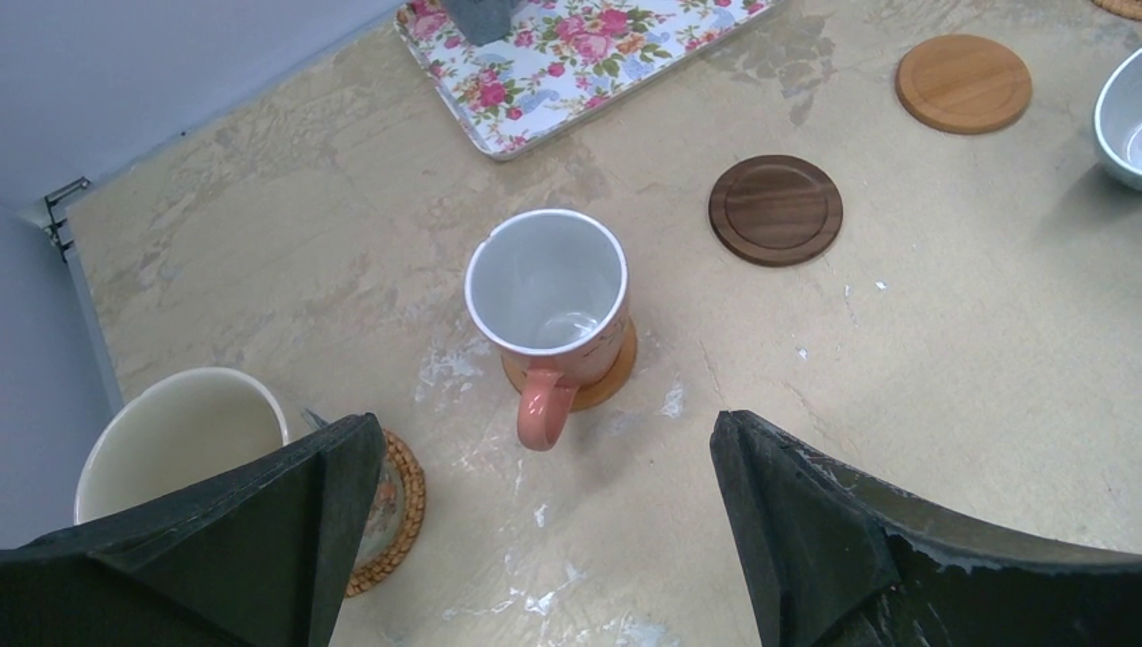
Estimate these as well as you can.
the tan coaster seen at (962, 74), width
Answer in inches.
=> 3.6
